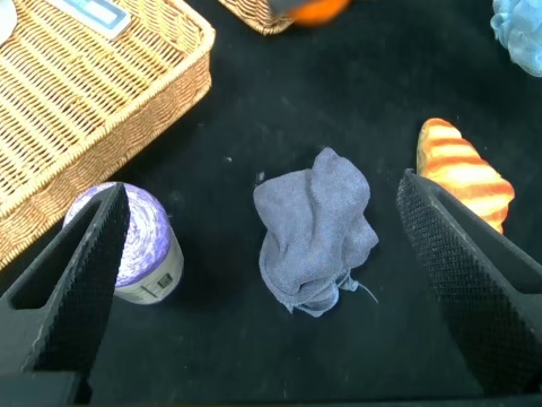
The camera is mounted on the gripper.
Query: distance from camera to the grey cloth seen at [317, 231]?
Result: 27.8 cm.
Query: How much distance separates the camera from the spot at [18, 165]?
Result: 30.8 cm.
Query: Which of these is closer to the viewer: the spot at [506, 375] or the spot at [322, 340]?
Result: The spot at [506, 375].
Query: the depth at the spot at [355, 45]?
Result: 42.9 cm.
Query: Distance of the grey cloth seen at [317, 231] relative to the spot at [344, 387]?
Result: 12.9 cm.
